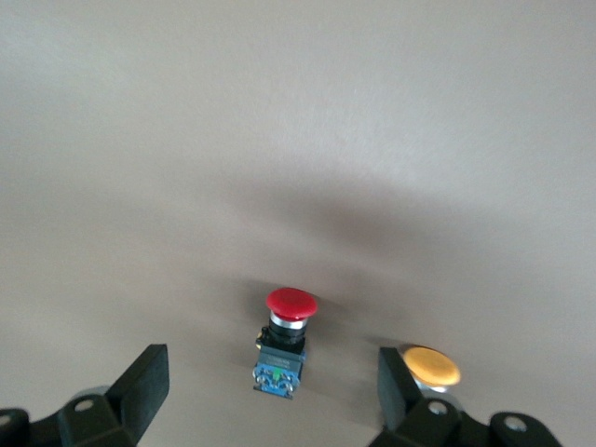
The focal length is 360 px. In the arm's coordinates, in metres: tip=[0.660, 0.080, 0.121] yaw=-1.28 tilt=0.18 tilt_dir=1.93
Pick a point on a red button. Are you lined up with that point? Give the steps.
Red button: at (292, 304)
Going straight down, the gripper lands at: (313, 279)
Gap right in the image ≈ -0.013 m
Gap up in the image ≈ -0.013 m
Image right, in the arm's axes = (cos(yaw), sin(yaw)) = (cos(-1.28), sin(-1.28)) = (0.287, -0.958)
Image up, in the arm's axes = (-sin(yaw), cos(yaw)) = (0.958, 0.287)
Move = gap right · image right + gap up · image up = -0.013 · (0.287, -0.958) + (-0.013) · (0.958, 0.287) = (-0.016, 0.009) m
Target = tip + move = (0.660, 0.080) + (-0.016, 0.009) = (0.644, 0.089) m
Length of the move = √((-0.016)² + 0.009²) = 0.018 m
Lined up (within 0.02 m)? 0.018 < 0.02, so yes
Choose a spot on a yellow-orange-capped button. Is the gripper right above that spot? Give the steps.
Yellow-orange-capped button: at (431, 367)
Going straight down, the gripper lands at: (313, 279)
Gap right in the image ≈ 0.088 m
Gap up in the image ≈ -0.055 m
Image right, in the arm's axes = (cos(yaw), sin(yaw)) = (cos(-1.28), sin(-1.28)) = (0.287, -0.958)
Image up, in the arm's axes = (-sin(yaw), cos(yaw)) = (0.958, 0.287)
Move = gap right · image right + gap up · image up = 0.088 · (0.287, -0.958) + (-0.055) · (0.958, 0.287) = (-0.027, -0.100) m
Target = tip + move = (0.660, 0.080) + (-0.027, -0.100) = (0.633, -0.020) m
Length of the move = √((-0.027)² + (-0.100)²) = 0.104 m
Lined up (within 0.02 m)? 0.104 ≥ 0.02, so no
